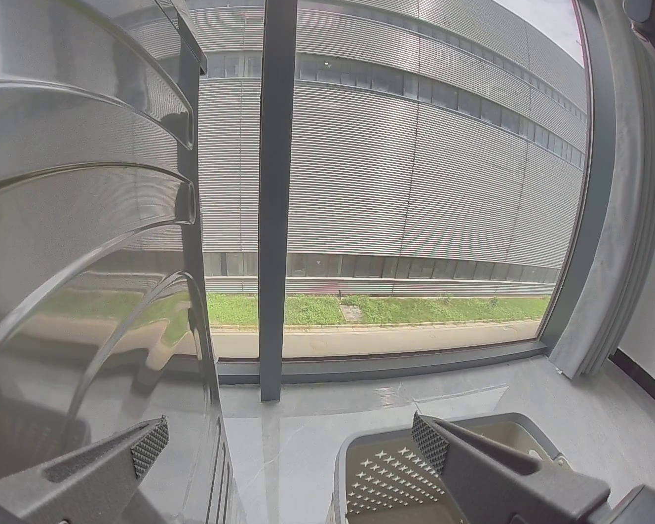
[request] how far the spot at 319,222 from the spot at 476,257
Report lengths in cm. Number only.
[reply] 64.3
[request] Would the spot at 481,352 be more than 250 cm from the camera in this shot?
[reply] no
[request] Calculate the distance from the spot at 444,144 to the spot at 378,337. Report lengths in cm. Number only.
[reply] 72.4
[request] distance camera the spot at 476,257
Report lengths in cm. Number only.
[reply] 96.3
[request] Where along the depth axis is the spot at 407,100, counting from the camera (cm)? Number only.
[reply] 72.3
